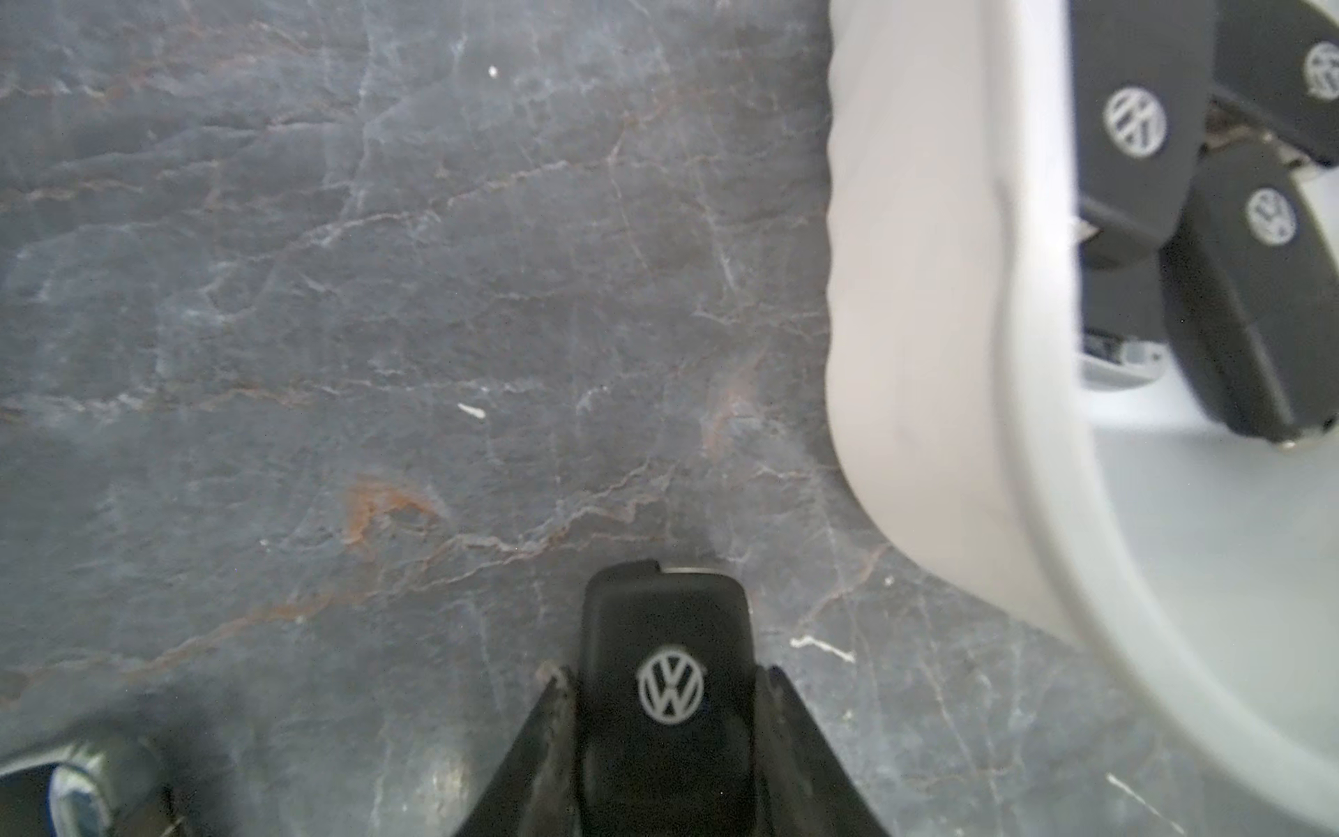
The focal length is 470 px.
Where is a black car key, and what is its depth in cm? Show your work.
Pixel: (667, 635)
Opposite edges: (578, 699), (752, 699)
Size in the image = 752 − 578 = 174 px
Physical size ≈ 3.2 cm
Distance from the camera = focal length × physical size / size in the image = 470 × 3.2 / 174 = 8.6 cm
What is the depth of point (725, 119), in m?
0.111
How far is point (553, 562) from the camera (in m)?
0.100
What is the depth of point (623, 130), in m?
0.108
